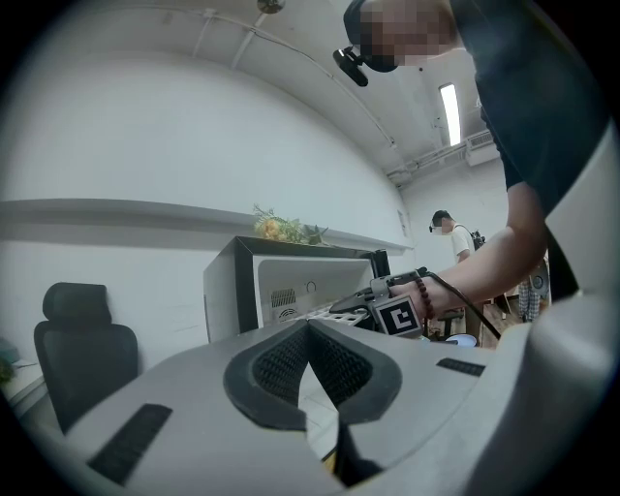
Let me know the depth of the point at <304, 282>. Give it in inches. Digits only.
19.7
Who is nearer to the camera, the point at <359, 257> or the point at <230, 245>?
point at <230, 245>
Between the point at <417, 249> and the point at <387, 245>, what's closest to the camera?
point at <387, 245>
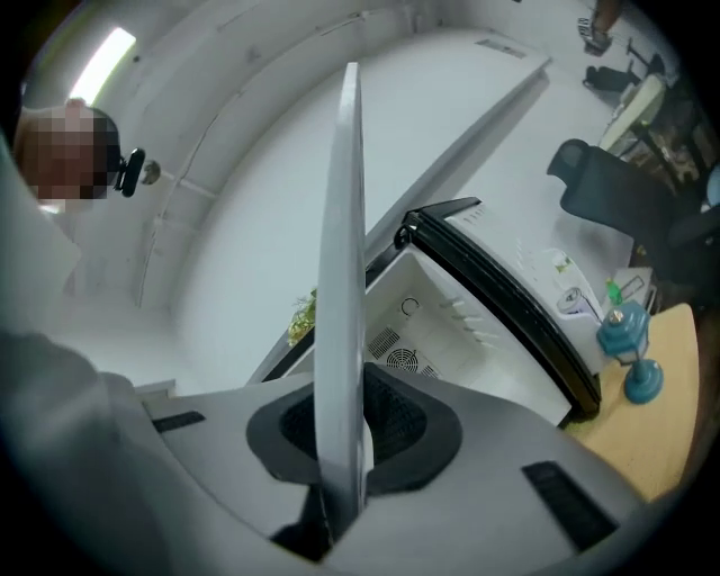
Let me know the depth of the point at <469, 316>. Give it in inches. Digits only.
10.4
Who is nearer to the camera, the point at <505, 374> or the point at <439, 135>?
point at <505, 374>
Between the point at <430, 347> and the point at <282, 165>, what's closest to the camera?
point at <430, 347>
